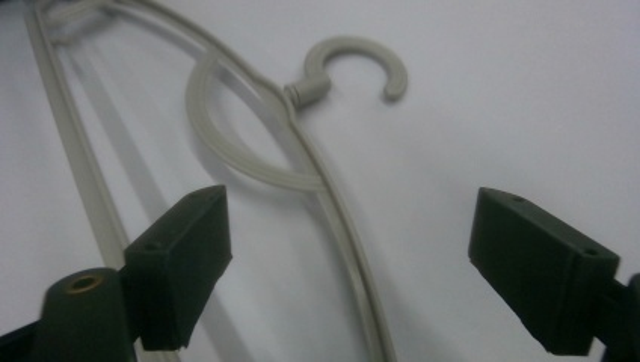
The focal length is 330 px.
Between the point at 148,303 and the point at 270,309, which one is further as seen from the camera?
the point at 270,309

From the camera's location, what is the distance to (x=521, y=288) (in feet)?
0.25

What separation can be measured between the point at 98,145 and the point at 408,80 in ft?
0.62

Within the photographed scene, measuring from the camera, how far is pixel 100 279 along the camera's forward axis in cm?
6.4

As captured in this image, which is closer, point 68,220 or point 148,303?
point 148,303

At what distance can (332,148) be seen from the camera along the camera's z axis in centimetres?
18.3

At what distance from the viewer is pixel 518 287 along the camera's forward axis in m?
0.08

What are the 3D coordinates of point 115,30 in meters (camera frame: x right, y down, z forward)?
(-0.143, -0.107, 0.230)

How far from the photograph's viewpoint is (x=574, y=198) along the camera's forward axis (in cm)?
16.8

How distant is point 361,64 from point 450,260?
13.4 cm

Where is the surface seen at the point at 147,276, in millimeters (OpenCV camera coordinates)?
(-34, 19, 66)

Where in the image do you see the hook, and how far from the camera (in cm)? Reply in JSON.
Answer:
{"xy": [347, 46], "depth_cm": 21.5}

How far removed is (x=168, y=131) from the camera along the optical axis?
0.618 ft

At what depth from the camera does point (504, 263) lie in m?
0.08

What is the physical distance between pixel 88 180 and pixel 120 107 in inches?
1.98

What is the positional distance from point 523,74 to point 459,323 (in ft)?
0.54

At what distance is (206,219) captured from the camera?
0.08 m
